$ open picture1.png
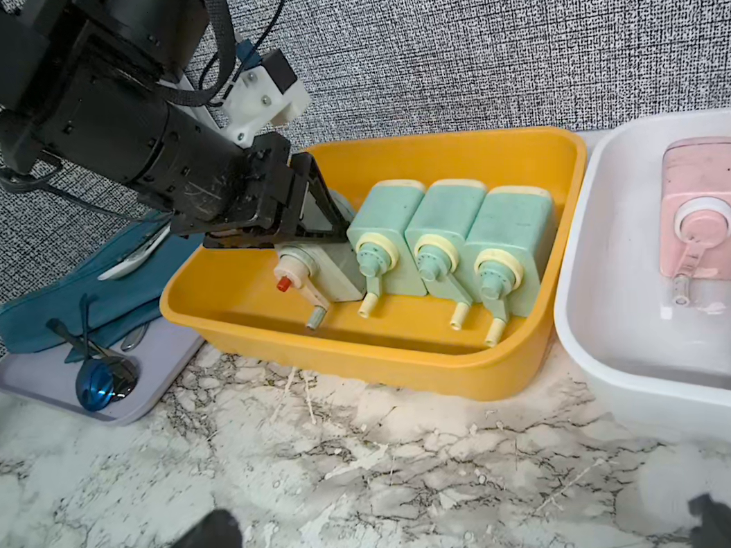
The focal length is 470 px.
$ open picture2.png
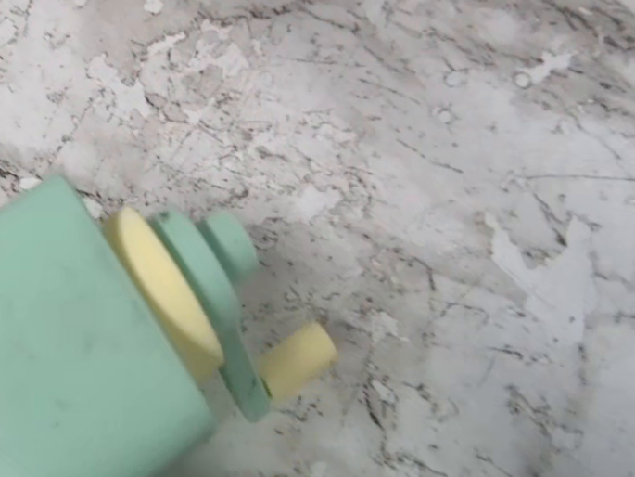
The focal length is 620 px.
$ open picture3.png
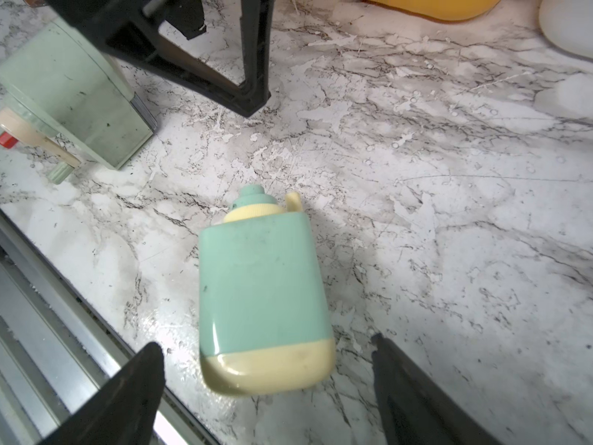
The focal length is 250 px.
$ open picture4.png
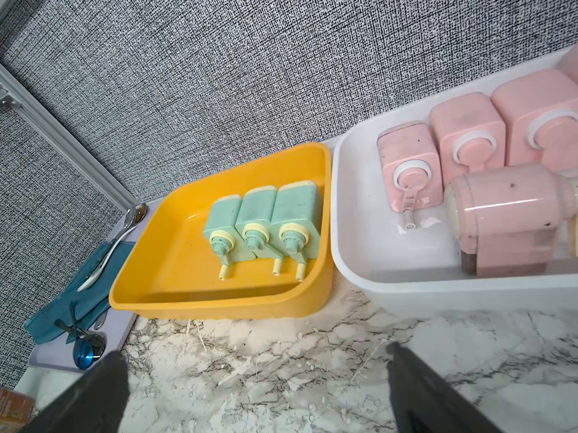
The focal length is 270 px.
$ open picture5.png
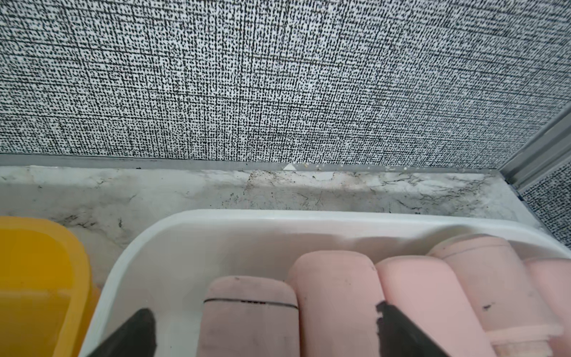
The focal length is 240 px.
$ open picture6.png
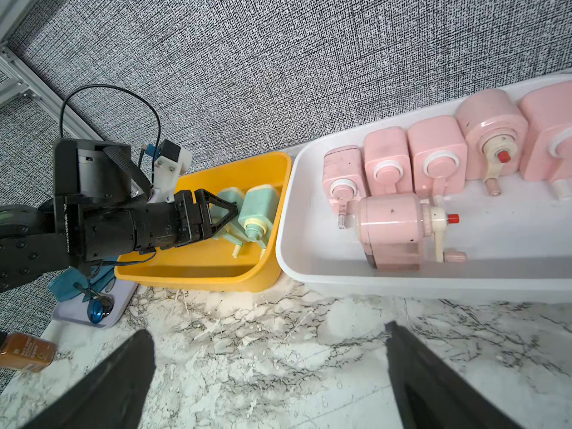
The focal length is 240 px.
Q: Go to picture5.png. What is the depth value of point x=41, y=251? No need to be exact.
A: Approximately 14 cm.
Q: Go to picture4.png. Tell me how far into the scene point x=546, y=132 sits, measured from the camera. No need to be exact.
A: 27 cm from the camera.
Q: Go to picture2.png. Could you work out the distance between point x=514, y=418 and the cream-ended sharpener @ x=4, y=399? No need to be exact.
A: roughly 14 cm
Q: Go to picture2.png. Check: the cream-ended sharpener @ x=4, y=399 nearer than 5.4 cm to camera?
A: no
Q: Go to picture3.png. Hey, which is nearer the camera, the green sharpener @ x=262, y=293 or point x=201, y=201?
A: the green sharpener @ x=262, y=293
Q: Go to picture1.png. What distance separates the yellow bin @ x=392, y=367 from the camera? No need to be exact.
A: Roughly 32 cm.
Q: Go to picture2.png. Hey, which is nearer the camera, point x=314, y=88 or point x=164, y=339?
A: That's point x=164, y=339.
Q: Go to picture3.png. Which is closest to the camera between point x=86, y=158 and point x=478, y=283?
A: Point x=478, y=283 is closest.
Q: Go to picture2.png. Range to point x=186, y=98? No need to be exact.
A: Somewhere near 20 cm.
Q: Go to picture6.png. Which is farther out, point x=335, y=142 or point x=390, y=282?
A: I think point x=335, y=142.
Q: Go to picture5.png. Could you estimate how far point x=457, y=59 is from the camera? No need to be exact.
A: I'd say 29 cm.
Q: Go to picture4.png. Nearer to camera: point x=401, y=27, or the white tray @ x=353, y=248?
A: The white tray @ x=353, y=248, it seems.
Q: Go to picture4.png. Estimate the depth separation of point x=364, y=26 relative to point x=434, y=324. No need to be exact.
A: 18 cm.
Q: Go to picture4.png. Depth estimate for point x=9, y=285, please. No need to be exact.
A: Point x=9, y=285 sits about 53 cm away.
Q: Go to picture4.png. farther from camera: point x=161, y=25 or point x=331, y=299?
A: Point x=161, y=25 sits farther back.
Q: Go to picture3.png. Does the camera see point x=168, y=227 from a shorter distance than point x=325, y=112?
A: yes
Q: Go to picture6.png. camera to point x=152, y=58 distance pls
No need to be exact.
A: I'd estimate 53 cm.
